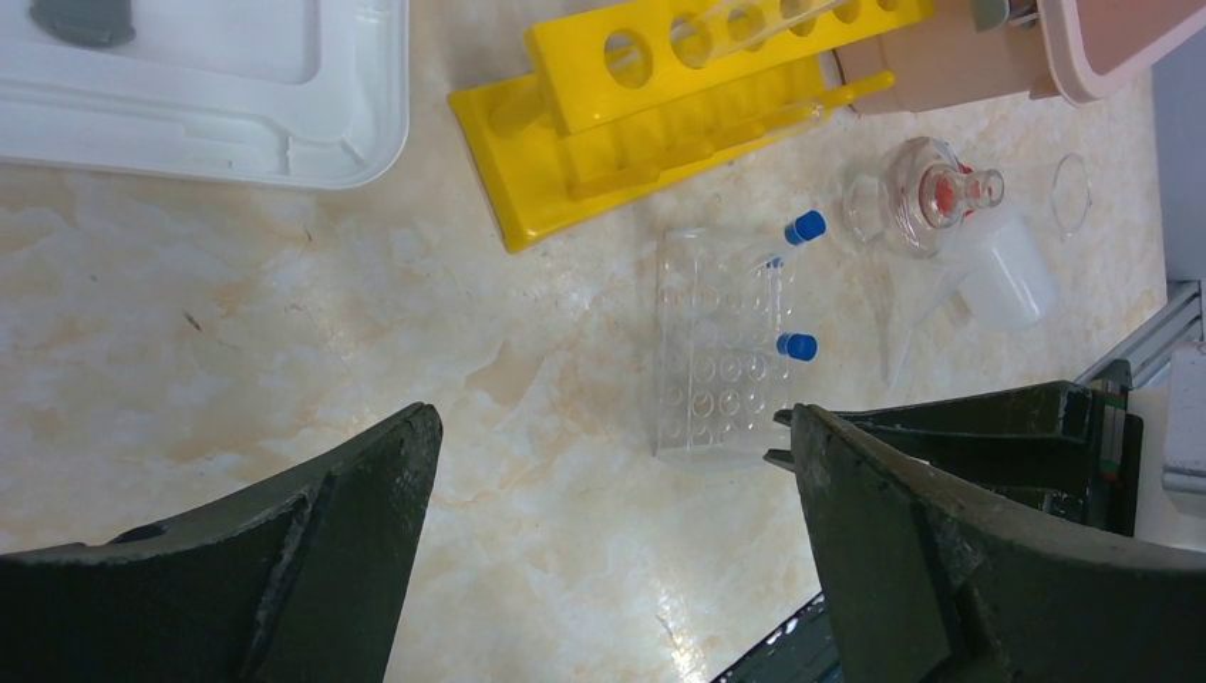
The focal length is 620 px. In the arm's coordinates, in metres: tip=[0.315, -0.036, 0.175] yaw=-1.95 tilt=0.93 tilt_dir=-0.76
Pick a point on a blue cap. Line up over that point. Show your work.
Blue cap: at (797, 347)
Going straight down, the gripper lands at: (458, 371)
Gap right in the picture ≈ 0.142 m
Gap up in the picture ≈ 0.013 m
Picture right, in the arm's axes = (cos(yaw), sin(yaw)) = (cos(-1.95), sin(-1.95)) = (-0.370, -0.929)
Picture up, in the arm's axes = (-sin(yaw), cos(yaw)) = (0.929, -0.370)
Move = gap right × picture right + gap up × picture up = 0.142 × (-0.370, -0.929) + 0.013 × (0.929, -0.370) = (-0.040, -0.137) m
Target = tip + move = (0.315, -0.036) + (-0.040, -0.137) = (0.275, -0.173) m
Length of the move = √((-0.040)² + (-0.137)²) = 0.143 m
Lined up already (within 0.02 m)? 0.143 ≥ 0.02, so no
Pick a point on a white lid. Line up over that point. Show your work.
White lid: at (249, 93)
Going straight down, the gripper lands at: (458, 371)
Gap right in the picture ≈ -0.086 m
Gap up in the picture ≈ 0.113 m
Picture right, in the arm's axes = (cos(yaw), sin(yaw)) = (cos(-1.95), sin(-1.95)) = (-0.370, -0.929)
Picture up, in the arm's axes = (-sin(yaw), cos(yaw)) = (0.929, -0.370)
Move = gap right × picture right + gap up × picture up = -0.086 × (-0.370, -0.929) + 0.113 × (0.929, -0.370) = (0.137, 0.038) m
Target = tip + move = (0.315, -0.036) + (0.137, 0.038) = (0.452, 0.002) m
Length of the move = √(0.137² + 0.038²) = 0.142 m
Lined up already (within 0.02 m)? 0.142 ≥ 0.02, so no
